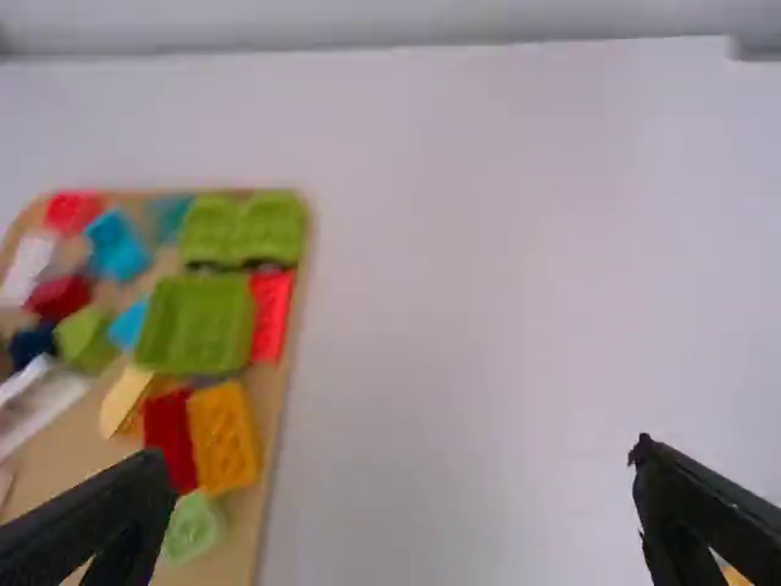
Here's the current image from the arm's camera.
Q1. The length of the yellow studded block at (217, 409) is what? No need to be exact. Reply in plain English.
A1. The longest measurement of the yellow studded block at (217, 409) is around 6 centimetres.

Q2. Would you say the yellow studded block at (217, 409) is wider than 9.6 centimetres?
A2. no

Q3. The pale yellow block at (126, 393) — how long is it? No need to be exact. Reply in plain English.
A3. Judging from the image, the pale yellow block at (126, 393) is about 4 centimetres long.

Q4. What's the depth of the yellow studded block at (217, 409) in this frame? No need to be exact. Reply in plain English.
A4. The distance between the lens and the yellow studded block at (217, 409) is 30 centimetres.

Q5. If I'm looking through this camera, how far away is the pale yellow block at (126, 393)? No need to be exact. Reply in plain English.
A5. The image puts the pale yellow block at (126, 393) at a depth of 30 centimetres.

